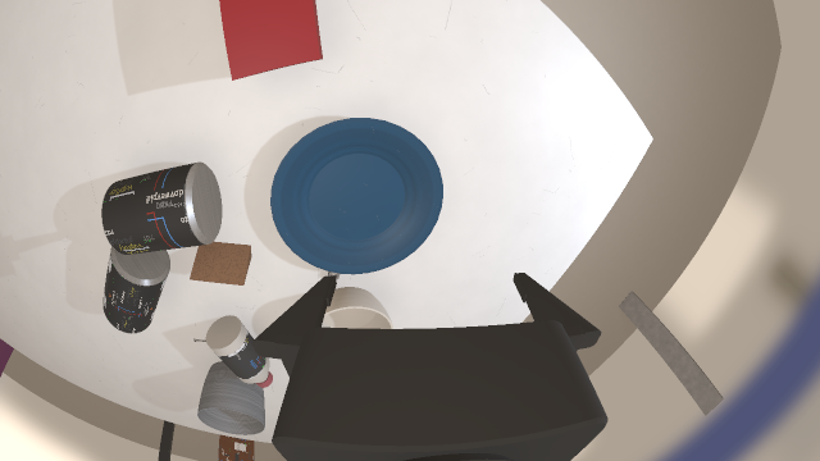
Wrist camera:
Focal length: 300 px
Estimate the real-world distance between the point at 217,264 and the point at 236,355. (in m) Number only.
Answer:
0.129
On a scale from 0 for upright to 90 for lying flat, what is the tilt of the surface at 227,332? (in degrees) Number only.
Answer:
0
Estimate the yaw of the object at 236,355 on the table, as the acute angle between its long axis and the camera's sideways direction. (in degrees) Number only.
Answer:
83
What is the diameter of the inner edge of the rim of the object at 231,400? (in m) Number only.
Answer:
0.108
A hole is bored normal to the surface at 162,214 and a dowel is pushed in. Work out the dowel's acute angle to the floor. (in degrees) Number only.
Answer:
71
